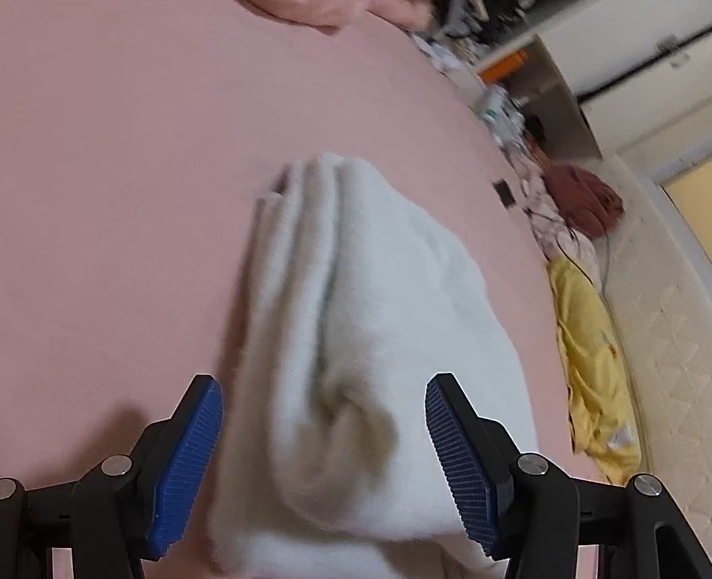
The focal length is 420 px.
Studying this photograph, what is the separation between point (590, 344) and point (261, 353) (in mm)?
869

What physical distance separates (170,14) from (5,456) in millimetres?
318

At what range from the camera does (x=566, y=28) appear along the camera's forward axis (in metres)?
1.169

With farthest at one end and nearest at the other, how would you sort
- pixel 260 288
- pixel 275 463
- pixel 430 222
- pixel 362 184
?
pixel 430 222, pixel 362 184, pixel 260 288, pixel 275 463

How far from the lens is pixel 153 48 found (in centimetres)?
22.3

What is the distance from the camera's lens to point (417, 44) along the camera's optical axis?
3.698ft

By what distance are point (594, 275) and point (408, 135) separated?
934 mm

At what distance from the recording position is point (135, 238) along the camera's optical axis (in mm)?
170

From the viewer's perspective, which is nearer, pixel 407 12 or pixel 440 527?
pixel 440 527

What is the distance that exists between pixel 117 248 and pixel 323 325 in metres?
0.098

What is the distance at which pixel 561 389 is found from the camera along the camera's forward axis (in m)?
0.727

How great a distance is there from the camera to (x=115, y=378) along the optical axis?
0.139 metres

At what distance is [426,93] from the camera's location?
0.838 meters

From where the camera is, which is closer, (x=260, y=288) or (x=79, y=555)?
(x=79, y=555)

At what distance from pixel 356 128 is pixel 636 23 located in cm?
151.8

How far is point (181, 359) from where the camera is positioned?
0.549 ft

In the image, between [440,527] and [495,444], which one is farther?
[440,527]

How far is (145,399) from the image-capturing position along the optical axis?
0.146 meters

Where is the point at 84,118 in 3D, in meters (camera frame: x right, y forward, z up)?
(-0.136, 0.165, 0.086)

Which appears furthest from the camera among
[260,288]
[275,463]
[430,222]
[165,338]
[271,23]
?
[271,23]

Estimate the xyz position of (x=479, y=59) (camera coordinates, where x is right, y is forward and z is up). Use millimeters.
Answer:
(488, 1368, 868)

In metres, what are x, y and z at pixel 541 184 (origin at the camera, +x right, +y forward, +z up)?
(0.669, 1.352, 0.366)

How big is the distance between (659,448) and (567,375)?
1.455 feet
